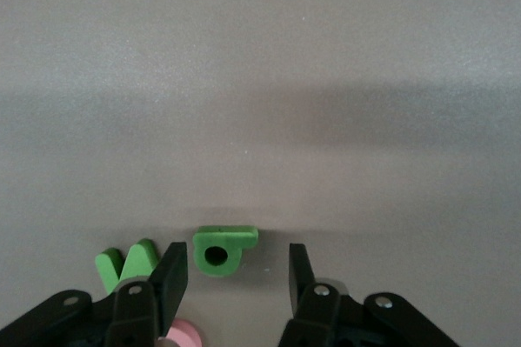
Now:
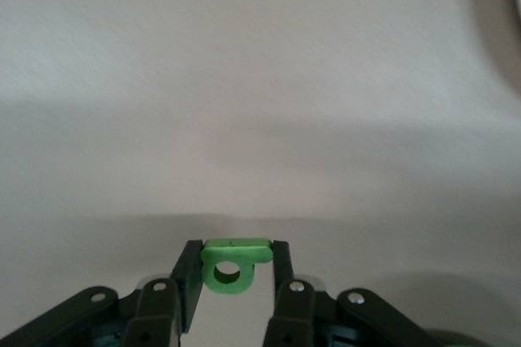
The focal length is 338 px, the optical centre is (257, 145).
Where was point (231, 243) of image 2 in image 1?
moved
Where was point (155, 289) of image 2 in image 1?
on the gripper
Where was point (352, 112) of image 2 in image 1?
out of view
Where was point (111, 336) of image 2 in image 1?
on the gripper
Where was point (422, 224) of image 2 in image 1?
out of view
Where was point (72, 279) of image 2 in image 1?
out of view
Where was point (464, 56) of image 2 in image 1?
out of view
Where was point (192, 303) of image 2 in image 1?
on the gripper
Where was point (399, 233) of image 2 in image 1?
out of view
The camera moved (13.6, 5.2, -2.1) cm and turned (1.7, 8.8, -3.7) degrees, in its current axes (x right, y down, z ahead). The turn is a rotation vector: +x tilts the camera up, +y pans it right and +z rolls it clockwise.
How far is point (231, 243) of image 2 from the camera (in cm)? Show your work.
In image 1: it moved, so can't triangulate
Depth ≈ 15.3 cm
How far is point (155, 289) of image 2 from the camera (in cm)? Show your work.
In image 1: it moves with the camera, so can't triangulate
Depth ≈ 11.6 cm
